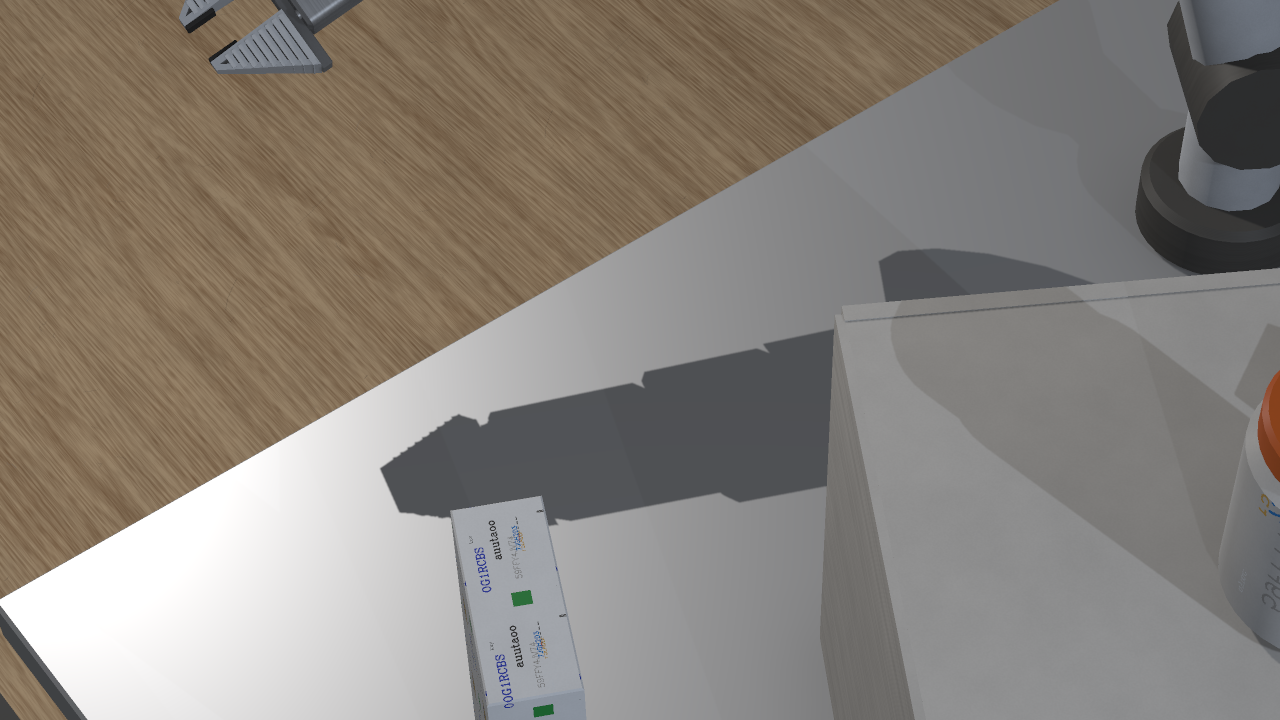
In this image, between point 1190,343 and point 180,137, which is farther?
point 180,137

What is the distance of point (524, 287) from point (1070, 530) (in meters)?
1.42

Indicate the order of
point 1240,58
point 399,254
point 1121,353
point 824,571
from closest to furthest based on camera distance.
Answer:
point 1121,353, point 824,571, point 1240,58, point 399,254

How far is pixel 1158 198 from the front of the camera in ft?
4.68

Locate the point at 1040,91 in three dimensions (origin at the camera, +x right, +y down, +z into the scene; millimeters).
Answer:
(229, -153, 1535)

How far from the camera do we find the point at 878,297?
1.43 metres

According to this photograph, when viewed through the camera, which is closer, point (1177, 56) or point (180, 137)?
point (1177, 56)

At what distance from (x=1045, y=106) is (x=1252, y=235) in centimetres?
16.8

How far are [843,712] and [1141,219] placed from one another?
37.8cm

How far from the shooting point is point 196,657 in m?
1.28

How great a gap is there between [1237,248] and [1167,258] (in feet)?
0.13

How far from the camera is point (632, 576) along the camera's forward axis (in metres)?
1.31

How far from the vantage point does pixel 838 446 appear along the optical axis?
1.14m

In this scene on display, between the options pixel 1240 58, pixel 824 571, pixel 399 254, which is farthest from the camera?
pixel 399 254

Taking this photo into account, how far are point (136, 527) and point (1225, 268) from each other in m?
0.58

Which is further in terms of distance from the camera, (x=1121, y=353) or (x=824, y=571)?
(x=824, y=571)

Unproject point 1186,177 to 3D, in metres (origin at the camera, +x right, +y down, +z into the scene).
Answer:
(0.289, -0.097, 1.424)

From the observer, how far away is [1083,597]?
101.5 centimetres

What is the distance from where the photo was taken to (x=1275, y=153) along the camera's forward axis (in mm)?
1373

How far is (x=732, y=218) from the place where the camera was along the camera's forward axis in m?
1.47

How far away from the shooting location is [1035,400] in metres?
1.08

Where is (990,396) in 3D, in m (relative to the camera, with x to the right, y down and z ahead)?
(0.141, 0.015, 1.083)

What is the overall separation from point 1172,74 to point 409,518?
52.6cm
